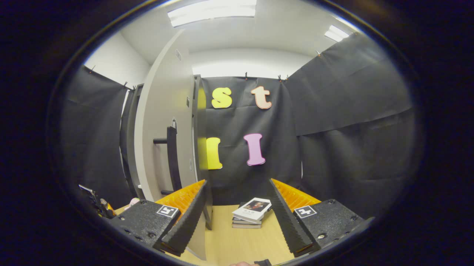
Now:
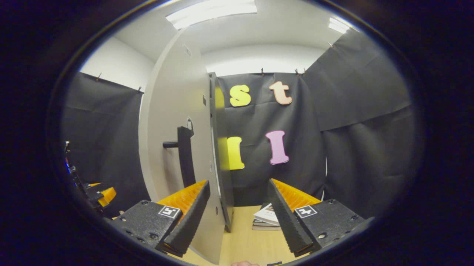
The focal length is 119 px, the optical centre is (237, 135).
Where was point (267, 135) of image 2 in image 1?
[245, 137]
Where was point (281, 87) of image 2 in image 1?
[263, 91]
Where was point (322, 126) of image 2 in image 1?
[299, 131]
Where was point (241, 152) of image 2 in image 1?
[219, 152]
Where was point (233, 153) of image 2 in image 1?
[211, 153]
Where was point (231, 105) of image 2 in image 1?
[212, 107]
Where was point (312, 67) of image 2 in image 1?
[295, 74]
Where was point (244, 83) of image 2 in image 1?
[227, 86]
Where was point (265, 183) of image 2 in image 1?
[243, 183]
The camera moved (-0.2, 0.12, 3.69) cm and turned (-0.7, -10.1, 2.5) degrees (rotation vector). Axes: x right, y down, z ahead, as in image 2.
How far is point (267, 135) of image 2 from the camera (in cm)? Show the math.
In image 1: (245, 137)
Lens distortion: small
Corrected for the turn = (245, 137) rotated by (0.7, 10.1, -2.5) degrees = (267, 135)
Shift in x = 267 − 267 = 0 px, too small to triangulate
Depth ≈ 93.3 cm
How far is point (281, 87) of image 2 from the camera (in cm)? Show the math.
In image 1: (263, 91)
Lens distortion: too large to triangulate
Depth ≈ 95.3 cm
